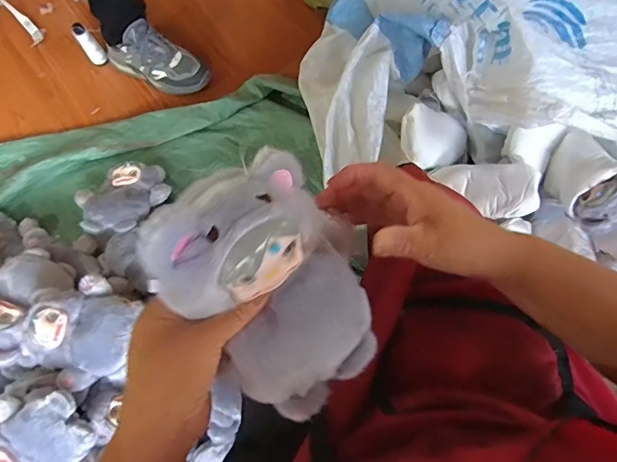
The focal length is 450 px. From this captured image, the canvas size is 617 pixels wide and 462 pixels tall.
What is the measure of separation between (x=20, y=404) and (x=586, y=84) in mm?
983

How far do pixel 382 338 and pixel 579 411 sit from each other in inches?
8.27

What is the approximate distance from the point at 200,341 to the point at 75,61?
41.89 inches

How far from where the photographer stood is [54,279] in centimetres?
80.3

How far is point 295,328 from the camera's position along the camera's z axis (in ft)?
1.058

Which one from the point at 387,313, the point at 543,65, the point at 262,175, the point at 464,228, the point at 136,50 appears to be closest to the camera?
the point at 262,175

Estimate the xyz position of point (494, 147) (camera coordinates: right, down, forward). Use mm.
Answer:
(346, -154, 817)

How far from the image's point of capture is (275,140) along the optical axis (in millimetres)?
979

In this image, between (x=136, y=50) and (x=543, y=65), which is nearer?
(x=543, y=65)

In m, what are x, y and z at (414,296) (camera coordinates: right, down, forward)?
(0.110, 0.068, 0.460)

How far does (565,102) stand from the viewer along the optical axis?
0.658 meters

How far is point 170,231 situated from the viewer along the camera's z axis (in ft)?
0.887

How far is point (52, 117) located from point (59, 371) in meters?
0.644

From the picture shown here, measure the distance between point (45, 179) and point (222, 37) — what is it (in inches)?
20.64

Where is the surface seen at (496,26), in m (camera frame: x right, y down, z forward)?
(0.307, -0.334, 0.720)

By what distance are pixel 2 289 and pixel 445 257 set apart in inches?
29.79

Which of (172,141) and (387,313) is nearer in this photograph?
(387,313)

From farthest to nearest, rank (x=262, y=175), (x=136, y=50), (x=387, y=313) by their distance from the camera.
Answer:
1. (x=136, y=50)
2. (x=387, y=313)
3. (x=262, y=175)

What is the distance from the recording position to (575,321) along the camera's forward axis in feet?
1.116

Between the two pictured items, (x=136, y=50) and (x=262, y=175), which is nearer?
(x=262, y=175)

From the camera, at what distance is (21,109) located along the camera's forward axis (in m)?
1.093

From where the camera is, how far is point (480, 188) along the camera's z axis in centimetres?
71.6

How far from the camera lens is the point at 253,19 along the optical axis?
1.106 meters
